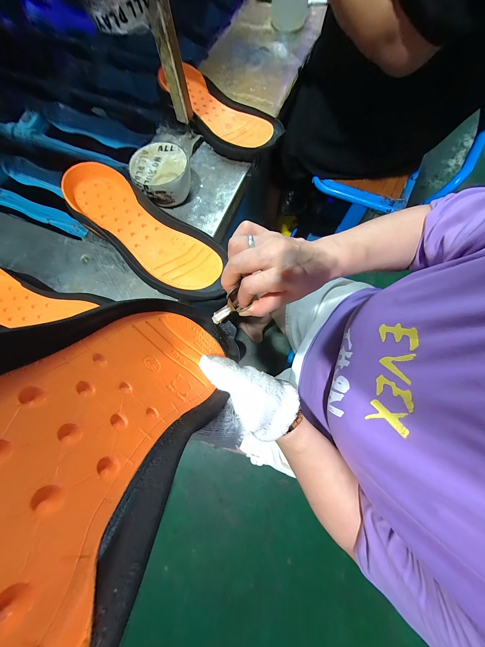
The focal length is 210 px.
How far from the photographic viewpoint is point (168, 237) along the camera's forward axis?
345 mm

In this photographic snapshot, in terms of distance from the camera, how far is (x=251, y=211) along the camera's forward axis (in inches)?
41.64

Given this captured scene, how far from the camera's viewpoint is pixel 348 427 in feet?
0.753

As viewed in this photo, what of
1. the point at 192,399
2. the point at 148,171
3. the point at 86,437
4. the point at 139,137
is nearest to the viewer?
the point at 86,437

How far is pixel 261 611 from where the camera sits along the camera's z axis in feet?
2.553

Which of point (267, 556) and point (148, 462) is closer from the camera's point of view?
point (148, 462)

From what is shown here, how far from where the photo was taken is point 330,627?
0.763 meters

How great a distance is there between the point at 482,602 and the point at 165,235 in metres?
0.462

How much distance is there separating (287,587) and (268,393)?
3.755 ft

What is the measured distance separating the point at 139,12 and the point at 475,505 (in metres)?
0.648

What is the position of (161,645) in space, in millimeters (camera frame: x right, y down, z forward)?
(-291, 1151, 753)

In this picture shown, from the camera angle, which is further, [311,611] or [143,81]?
[311,611]

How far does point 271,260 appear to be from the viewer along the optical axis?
200mm

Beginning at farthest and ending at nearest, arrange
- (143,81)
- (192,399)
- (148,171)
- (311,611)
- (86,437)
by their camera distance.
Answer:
(311,611)
(143,81)
(148,171)
(192,399)
(86,437)

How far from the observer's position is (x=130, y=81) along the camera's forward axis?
65.8cm

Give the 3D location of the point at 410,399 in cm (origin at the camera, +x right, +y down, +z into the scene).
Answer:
(15.1, 6.8, 18.9)

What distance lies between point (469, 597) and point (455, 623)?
2.4 cm

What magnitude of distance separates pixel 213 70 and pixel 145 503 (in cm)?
85.2

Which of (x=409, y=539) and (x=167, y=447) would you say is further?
(x=409, y=539)

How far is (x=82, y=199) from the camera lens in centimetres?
34.5

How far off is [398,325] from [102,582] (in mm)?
269

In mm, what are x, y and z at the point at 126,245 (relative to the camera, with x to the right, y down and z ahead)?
(-183, -122, 332)

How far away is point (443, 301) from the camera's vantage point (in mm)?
196
